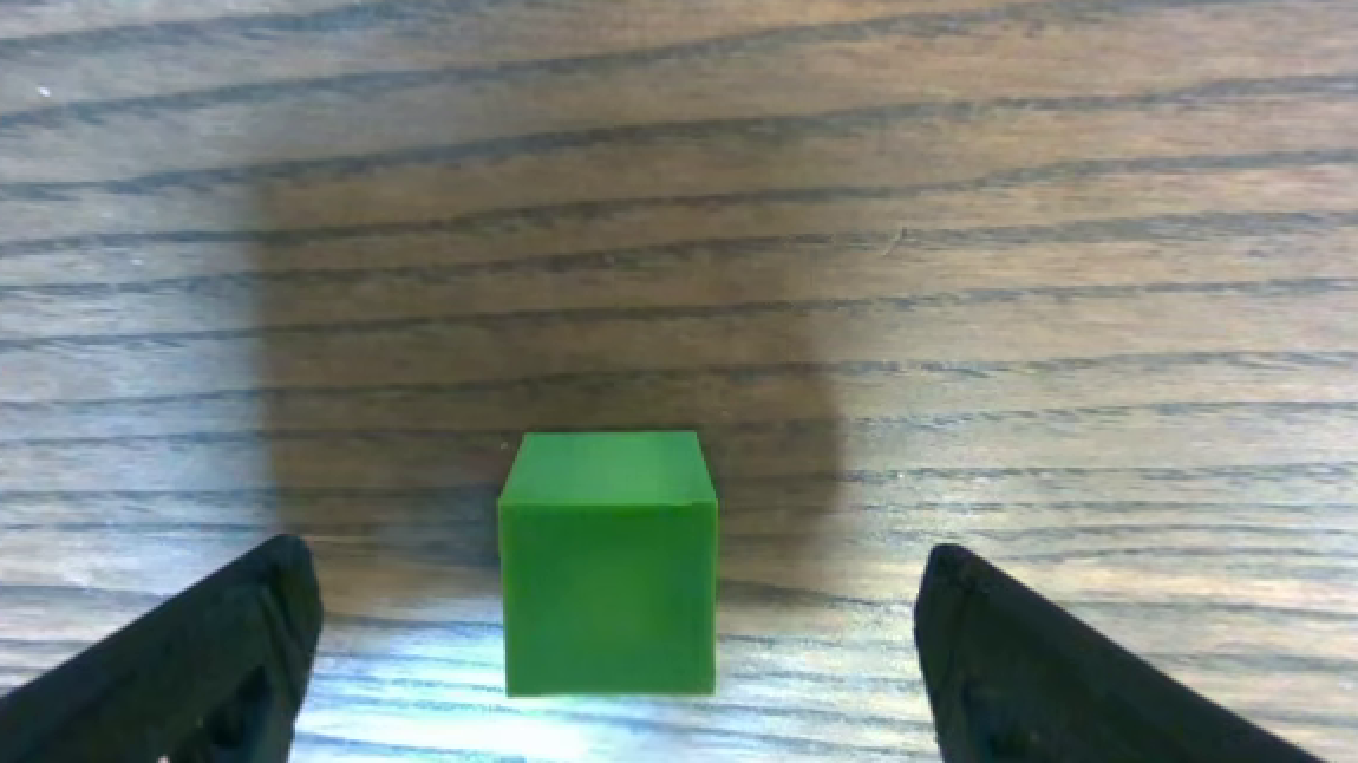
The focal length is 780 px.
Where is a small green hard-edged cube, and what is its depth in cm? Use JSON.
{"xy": [608, 499], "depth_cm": 9.6}
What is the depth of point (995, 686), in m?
0.08
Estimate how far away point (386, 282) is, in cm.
11.7
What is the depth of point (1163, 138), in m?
0.11
